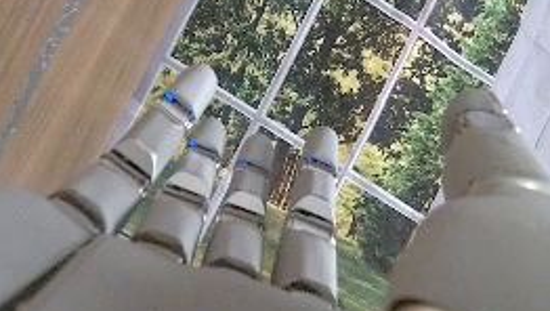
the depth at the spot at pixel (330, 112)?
601 mm.
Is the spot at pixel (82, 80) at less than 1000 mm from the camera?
Yep.
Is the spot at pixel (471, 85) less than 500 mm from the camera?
Nope.
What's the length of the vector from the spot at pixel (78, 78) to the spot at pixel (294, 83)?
285 mm.
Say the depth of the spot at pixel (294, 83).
594 mm.
